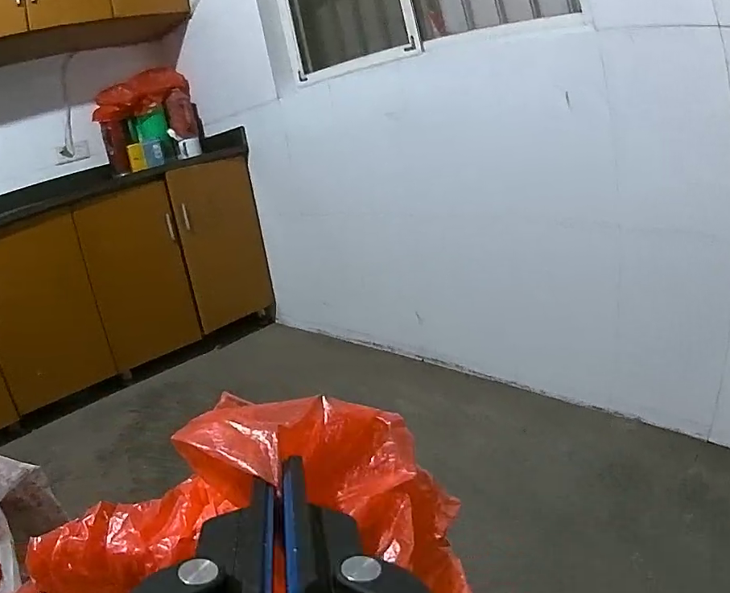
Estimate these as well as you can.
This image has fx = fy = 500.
Looking through the camera, the surface at <477, 309> is about 143 cm away.
The camera is separated from the surface at <294, 153> by 176 cm.
Of the two, the surface at <14, 118> and the surface at <460, 2>, the one nearest the camera is the surface at <460, 2>.
In this image, the surface at <68, 224> is behind the surface at <608, 71> by roughly 53 cm.
From the lens, the surface at <435, 499> is about 13 cm away.
